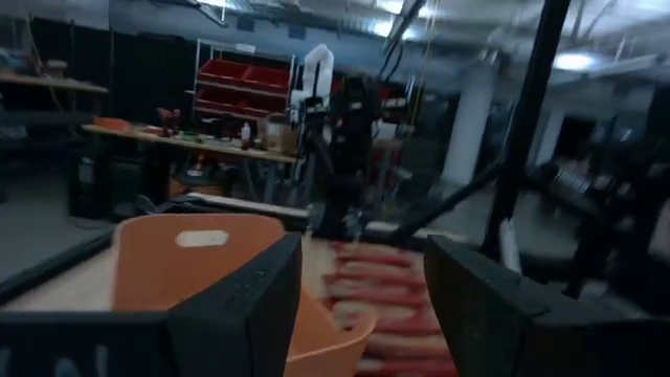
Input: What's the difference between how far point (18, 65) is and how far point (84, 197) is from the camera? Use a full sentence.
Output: The distance from the camera to point (18, 65) minus the distance to point (84, 197) comes out to 0.50 m.
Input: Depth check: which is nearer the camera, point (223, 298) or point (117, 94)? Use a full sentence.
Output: In the comparison between point (223, 298) and point (117, 94), the closer to the camera is point (223, 298).
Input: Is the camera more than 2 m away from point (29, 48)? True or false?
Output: true
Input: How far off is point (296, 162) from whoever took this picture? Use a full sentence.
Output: The camera is separated from point (296, 162) by 3.05 m.
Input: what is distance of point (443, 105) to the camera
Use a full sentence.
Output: The camera is separated from point (443, 105) by 4.63 m.
